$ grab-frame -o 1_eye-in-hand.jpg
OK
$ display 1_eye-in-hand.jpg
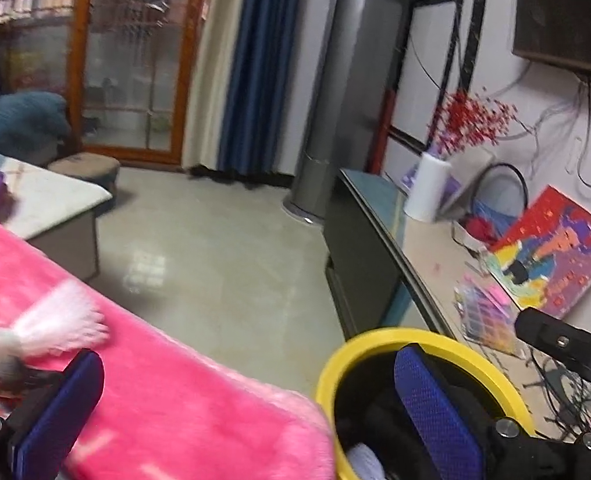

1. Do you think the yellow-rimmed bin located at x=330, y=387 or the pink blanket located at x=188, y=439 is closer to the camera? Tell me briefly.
Looks like the pink blanket.
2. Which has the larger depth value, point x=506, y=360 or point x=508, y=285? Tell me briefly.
It's point x=508, y=285.
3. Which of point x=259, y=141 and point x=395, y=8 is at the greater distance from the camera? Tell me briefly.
It's point x=259, y=141.
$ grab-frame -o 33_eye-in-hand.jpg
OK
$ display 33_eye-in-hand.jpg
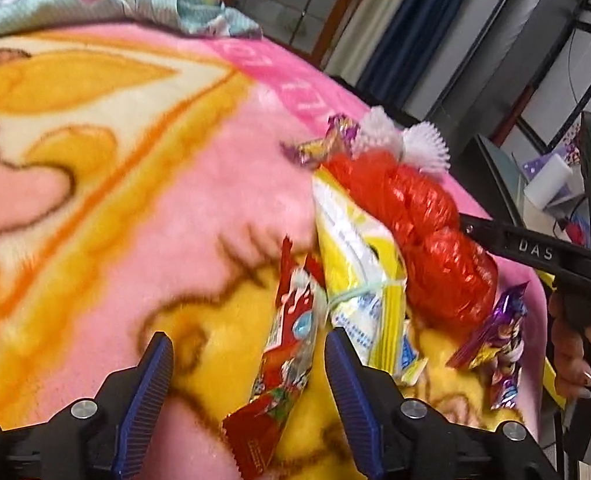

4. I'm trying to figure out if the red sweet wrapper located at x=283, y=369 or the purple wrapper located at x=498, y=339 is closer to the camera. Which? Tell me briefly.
I'd say the red sweet wrapper.
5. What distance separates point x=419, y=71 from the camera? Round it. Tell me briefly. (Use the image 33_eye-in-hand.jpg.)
I'd say 1.90 m.
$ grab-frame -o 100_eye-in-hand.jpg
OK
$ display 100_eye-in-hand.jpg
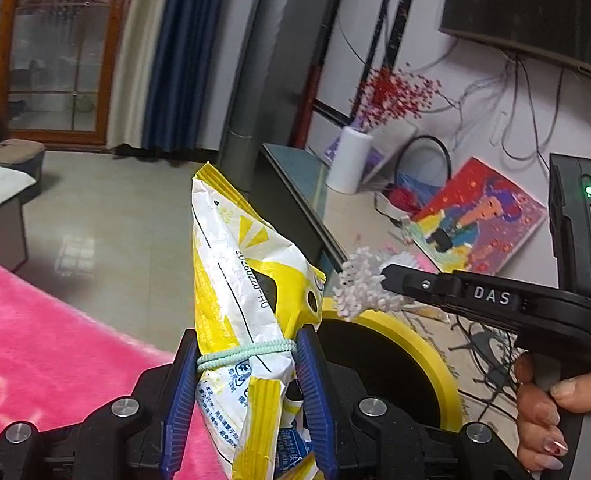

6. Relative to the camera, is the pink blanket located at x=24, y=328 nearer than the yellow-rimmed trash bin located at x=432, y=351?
Yep.
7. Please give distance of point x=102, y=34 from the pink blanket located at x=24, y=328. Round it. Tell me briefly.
I get 2.24 m.
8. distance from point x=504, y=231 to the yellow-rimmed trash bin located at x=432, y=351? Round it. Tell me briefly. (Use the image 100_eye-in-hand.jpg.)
Straight line: 0.48 m.
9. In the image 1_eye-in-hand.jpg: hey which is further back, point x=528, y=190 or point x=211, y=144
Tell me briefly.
It would be point x=211, y=144.
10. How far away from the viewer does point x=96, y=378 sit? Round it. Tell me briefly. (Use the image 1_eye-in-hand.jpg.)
Depth: 0.09 m.
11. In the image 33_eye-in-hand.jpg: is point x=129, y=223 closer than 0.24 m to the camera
Yep.
